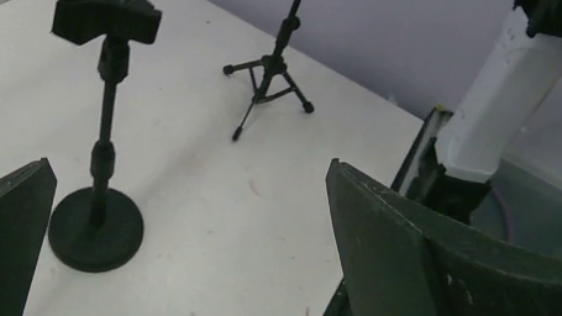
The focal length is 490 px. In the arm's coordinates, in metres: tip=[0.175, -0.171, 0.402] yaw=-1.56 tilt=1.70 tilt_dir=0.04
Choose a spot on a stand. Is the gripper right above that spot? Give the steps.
Stand: at (95, 236)
Spot straight below the gripper: below the image
Error right in the image: about -0.046 m
Error up in the image: about 0.211 m
Image right, in the arm's axes = (cos(yaw), sin(yaw)) = (cos(-1.56), sin(-1.56)) = (0.011, -1.000)
Image up, in the arm's axes = (-sin(yaw), cos(yaw)) = (1.000, 0.011)
Move = error right * image right + error up * image up = -0.046 * (0.011, -1.000) + 0.211 * (1.000, 0.011) = (0.210, 0.048) m
Goal = tip + move = (0.175, -0.171) + (0.210, 0.048) = (0.385, -0.123) m
Length of the move = sqrt(0.210^2 + 0.048^2) = 0.215 m
Lined up (within 0.02 m)? 0.215 >= 0.02, so no
